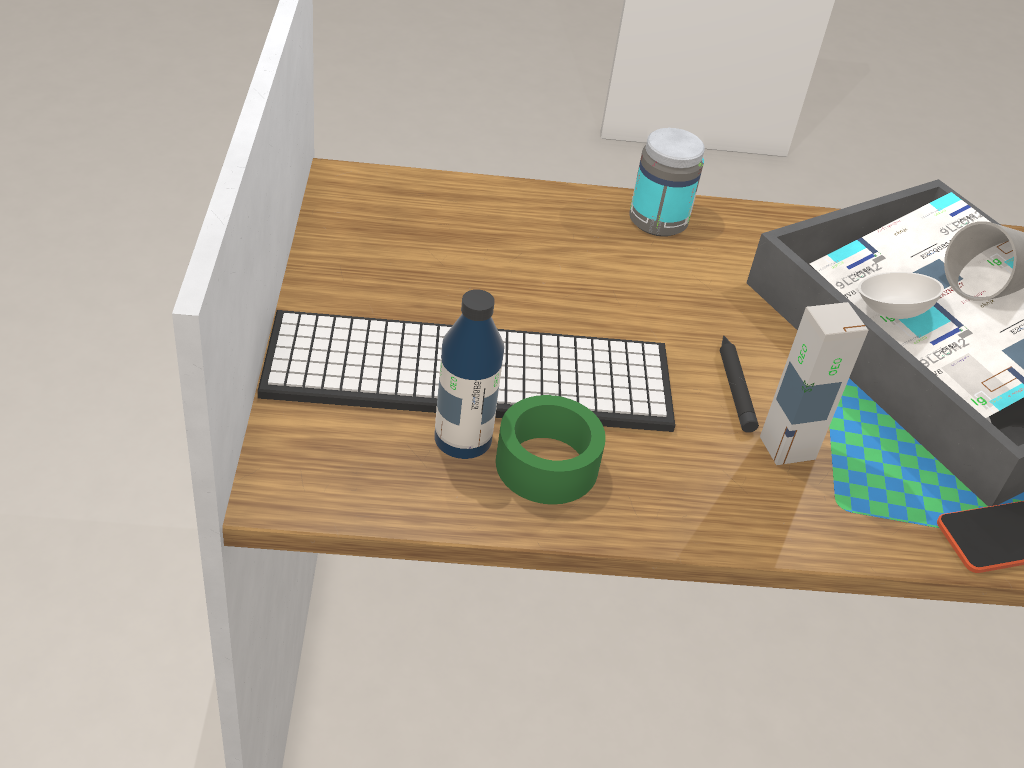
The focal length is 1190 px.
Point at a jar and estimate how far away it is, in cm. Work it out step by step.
Location: (667, 181)
Edges: (653, 234), (680, 129)
Span in the image = √((680 - 653)² + (234 - 129)²) = 108 px
Actual span ≈ 13.2 cm
Distance = focal length × actual span / span in the image = 1190 × 13.2 / 108 = 145.4 cm
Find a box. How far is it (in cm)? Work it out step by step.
Location: (813, 382)
Edges: (783, 373), (841, 394)
Span in the image = √((841 - 783)² + (394 - 373)²) = 62 px
Actual span ≈ 6.0 cm
Distance = focal length × actual span / span in the image = 1190 × 6.0 / 62 = 115.2 cm
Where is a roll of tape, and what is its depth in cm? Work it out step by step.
Location: (556, 426)
Edges: (541, 502), (558, 396)
Span in the image = √((558 - 541)² + (502 - 396)²) = 107 px
Actual span ≈ 11.2 cm
Distance = focal length × actual span / span in the image = 1190 × 11.2 / 107 = 124.6 cm
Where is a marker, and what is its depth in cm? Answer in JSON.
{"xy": [738, 386], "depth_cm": 129.5}
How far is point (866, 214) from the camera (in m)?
1.478
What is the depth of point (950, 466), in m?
1.256
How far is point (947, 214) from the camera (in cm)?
145.5
